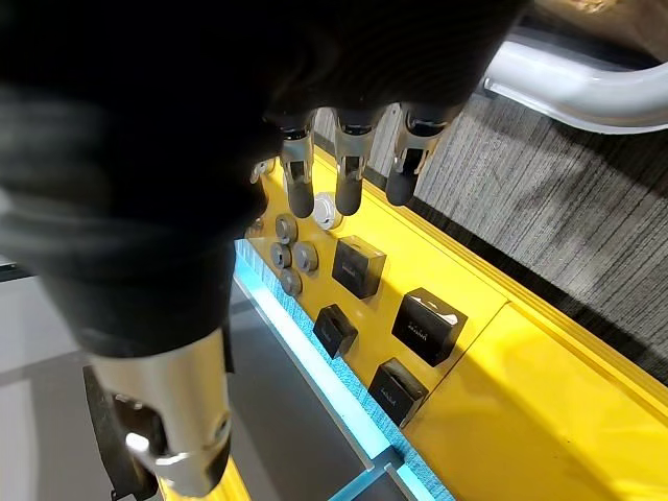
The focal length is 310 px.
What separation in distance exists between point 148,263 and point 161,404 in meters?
0.04

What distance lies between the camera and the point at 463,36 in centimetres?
6.4

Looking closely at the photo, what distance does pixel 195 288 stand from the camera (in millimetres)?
61

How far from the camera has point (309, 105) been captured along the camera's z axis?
0.08 m

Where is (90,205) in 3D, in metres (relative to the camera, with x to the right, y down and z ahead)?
(-0.035, -0.009, 0.048)

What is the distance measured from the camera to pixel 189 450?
0.08 m

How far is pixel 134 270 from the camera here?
5.5 centimetres

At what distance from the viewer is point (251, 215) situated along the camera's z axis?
0.06 m

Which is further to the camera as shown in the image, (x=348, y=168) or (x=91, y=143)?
(x=348, y=168)

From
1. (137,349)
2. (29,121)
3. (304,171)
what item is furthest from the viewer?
(304,171)

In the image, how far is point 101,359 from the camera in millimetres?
64

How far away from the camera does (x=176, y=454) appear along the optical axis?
3.04 inches

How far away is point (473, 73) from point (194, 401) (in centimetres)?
10.1

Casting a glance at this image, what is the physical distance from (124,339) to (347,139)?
129mm

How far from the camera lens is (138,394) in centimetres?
6.9

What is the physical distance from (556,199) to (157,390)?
738 mm

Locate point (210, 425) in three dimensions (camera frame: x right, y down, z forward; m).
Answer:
(-0.029, 0.040, 0.078)

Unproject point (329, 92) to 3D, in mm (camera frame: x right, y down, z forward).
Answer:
(1, -38, 71)

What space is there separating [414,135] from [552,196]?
63.0cm

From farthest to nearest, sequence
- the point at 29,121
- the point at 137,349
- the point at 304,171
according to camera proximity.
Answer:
the point at 304,171 > the point at 137,349 > the point at 29,121

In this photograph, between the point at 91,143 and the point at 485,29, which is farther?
the point at 485,29
